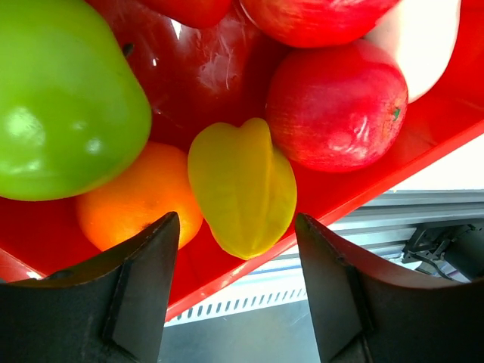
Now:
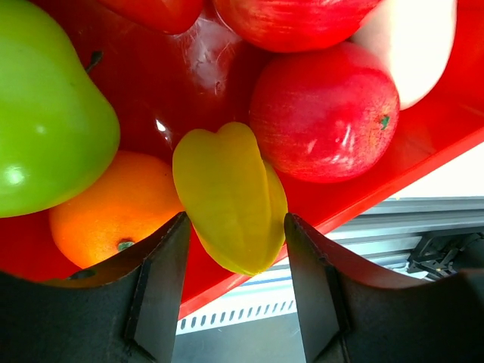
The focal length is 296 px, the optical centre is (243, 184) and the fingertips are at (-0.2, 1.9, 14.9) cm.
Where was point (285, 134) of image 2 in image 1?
[305, 126]
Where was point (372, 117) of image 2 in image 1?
[387, 109]
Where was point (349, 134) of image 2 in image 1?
[366, 125]
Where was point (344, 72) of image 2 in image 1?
[360, 66]
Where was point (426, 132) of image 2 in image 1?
[427, 126]
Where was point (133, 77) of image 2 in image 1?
[156, 69]
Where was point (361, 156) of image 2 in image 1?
[375, 145]
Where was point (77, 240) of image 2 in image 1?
[105, 224]
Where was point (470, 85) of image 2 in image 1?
[470, 81]
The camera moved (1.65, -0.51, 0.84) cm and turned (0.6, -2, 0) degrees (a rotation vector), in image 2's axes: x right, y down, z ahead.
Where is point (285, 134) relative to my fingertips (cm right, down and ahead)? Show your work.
In image 1: (305, 126)
Lens distortion: small
With the camera's turn undone = (305, 126) rotated by (-0.6, 2, 0) degrees = (316, 129)
Disparity in x = 316 - 285 = 31 px
Pixels from centre = 316 - 243 = 73 px
Depth = (focal length · move right - pixels from centre · move ahead) / disparity = (296 · 1.65 - 73 · 0.84) / 31 = (488.4 - 61.32) / 31 = 427.08 / 31 = 13.8 cm
Right of the camera = (x - centre x) · depth / focal length = (285 - 243) · 13.8 / 296 = 2.0 cm
Down from the camera = (y - centre y) · depth / focal length = (134 - 184) · 13.8 / 296 = -2.3 cm
From the fingertips = (right, down, depth) - fingertips = (2.0, -2.3, 13.8) - (-0.2, 1.9, 14.9) = (2.2, -4.2, -1.1) cm
Between the fingers? no
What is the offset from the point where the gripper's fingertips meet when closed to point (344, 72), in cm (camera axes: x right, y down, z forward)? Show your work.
In image 1: (360, 66)
Lens distortion: small
With the camera's turn undone = (360, 66) rotated by (-0.6, 2, 0) degrees = (372, 68)
Disparity in x = 372 - 344 = 28 px
Pixels from centre = 372 - 243 = 129 px
Depth = (focal length · move right - pixels from centre · move ahead) / disparity = (296 · 1.65 - 129 · 0.84) / 28 = (488.4 - 108.36) / 28 = 380.04 / 28 = 13.6 cm
Right of the camera = (x - centre x) · depth / focal length = (344 - 243) · 13.6 / 296 = 4.6 cm
Down from the camera = (y - centre y) · depth / focal length = (72 - 184) · 13.6 / 296 = -5.1 cm
From the fingertips = (right, down, depth) - fingertips = (4.6, -5.1, 13.6) - (-0.2, 1.9, 14.9) = (4.8, -7.0, -1.3) cm
Between the fingers? no
